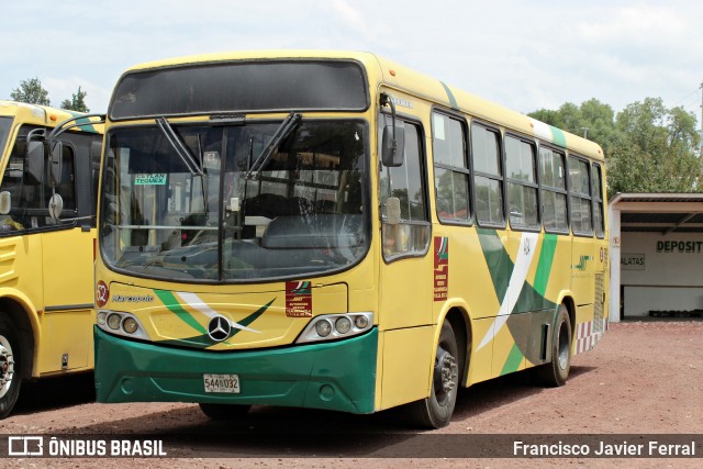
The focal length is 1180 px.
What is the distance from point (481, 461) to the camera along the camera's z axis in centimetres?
901

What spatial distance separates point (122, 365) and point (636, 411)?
5.74 meters

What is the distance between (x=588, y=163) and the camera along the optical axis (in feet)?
56.0

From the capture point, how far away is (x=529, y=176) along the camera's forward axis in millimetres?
13961

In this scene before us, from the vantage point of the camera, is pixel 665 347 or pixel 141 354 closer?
pixel 141 354

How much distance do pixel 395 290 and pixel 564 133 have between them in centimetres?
746

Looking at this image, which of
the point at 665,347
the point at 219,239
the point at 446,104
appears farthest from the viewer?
the point at 665,347

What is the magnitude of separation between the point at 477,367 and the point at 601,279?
6351mm

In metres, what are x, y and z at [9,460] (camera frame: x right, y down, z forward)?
(-2.48, 1.64, 8.58)

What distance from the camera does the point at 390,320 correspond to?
30.4 feet

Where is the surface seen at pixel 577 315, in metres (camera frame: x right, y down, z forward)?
(3.04, 1.10, 15.96)

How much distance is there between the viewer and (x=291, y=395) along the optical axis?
894 centimetres

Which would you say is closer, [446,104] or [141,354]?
[141,354]

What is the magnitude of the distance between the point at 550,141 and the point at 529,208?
159cm

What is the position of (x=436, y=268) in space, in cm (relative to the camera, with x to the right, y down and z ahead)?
(75, 30, 1047)

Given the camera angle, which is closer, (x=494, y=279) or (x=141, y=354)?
(x=141, y=354)

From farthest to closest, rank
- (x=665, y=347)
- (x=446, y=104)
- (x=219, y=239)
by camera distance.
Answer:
(x=665, y=347), (x=446, y=104), (x=219, y=239)

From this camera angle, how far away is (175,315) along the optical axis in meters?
9.17

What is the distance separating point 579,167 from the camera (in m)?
16.5

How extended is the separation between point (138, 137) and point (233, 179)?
1.03 meters

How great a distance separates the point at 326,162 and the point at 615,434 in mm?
3805

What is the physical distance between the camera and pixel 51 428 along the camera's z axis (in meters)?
10.7

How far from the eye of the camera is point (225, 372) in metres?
8.98
